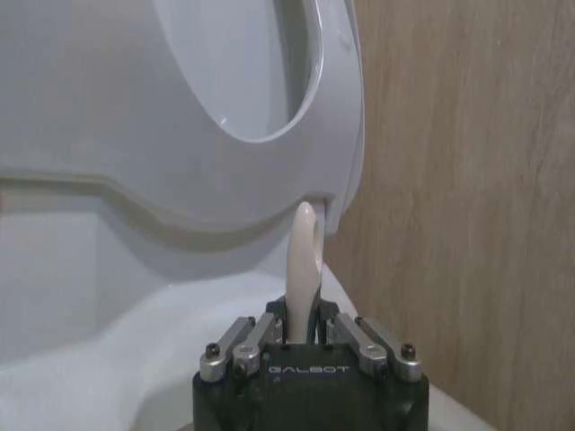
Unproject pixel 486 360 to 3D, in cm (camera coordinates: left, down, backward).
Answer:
(-37.3, 19.5, -54.9)

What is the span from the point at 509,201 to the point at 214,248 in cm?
53.6

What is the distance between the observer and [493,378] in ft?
1.774

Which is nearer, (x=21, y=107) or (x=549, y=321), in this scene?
(x=21, y=107)

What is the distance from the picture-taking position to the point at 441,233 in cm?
60.8

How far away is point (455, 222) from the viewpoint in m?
0.590

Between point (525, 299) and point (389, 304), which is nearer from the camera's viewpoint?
point (525, 299)

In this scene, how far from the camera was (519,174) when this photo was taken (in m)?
0.521

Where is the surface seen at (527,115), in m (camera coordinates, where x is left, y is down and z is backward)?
(-0.426, -0.145, -0.515)

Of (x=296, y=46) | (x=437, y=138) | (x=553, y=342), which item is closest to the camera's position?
(x=296, y=46)

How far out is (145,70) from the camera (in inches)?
7.02

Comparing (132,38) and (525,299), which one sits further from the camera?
(525,299)

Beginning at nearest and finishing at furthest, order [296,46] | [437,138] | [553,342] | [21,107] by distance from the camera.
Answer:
1. [21,107]
2. [296,46]
3. [553,342]
4. [437,138]

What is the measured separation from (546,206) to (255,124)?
0.508 metres

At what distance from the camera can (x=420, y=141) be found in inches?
25.23

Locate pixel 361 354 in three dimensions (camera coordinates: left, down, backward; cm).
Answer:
(-3.0, 4.1, -12.2)

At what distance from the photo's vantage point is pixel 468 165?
22.71 inches

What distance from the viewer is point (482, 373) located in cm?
55.4

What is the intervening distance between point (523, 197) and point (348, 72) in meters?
0.392

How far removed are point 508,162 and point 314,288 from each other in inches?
21.06

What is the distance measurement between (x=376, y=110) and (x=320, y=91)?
16.91 inches

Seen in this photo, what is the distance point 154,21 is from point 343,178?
274mm

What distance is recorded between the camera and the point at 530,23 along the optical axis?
0.517 meters
